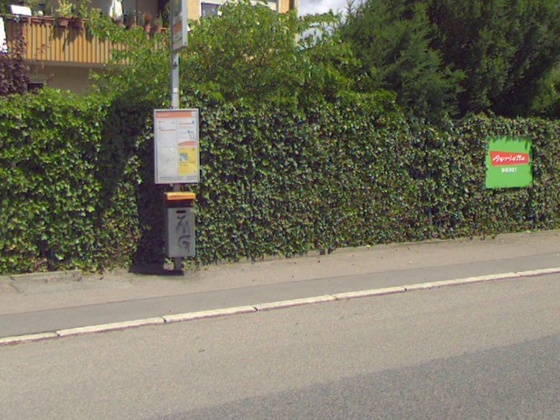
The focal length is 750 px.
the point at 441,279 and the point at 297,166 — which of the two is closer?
the point at 441,279

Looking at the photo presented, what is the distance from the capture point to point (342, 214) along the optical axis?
1075cm

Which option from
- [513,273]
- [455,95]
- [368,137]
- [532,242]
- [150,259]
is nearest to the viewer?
[150,259]

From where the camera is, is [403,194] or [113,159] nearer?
[113,159]

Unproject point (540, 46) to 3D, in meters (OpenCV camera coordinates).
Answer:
(4.43, -2.69, 13.08)

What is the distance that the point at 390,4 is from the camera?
11.8m

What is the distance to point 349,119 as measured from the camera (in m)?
10.5

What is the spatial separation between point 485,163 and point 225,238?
16.9ft

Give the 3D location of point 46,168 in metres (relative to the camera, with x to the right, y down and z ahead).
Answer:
(-2.57, -0.43, 8.04)

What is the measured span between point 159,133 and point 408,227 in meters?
4.63

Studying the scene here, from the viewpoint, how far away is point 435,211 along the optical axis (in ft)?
39.6

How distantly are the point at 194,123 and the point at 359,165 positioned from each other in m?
2.78

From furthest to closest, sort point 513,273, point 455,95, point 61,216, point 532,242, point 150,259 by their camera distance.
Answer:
point 455,95 > point 532,242 > point 513,273 > point 150,259 > point 61,216

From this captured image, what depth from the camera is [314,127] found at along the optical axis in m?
10.2

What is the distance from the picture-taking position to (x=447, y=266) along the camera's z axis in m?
9.62

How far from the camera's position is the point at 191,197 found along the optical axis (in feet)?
30.4

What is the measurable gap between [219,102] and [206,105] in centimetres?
22

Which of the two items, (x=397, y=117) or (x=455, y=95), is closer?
(x=397, y=117)

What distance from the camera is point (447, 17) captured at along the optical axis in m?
11.9

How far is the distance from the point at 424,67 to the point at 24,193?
21.1ft

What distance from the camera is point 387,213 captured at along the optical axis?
11250 millimetres

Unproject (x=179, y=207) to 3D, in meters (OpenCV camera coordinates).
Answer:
(-1.15, -0.02, 8.53)

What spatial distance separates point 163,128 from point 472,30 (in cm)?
583
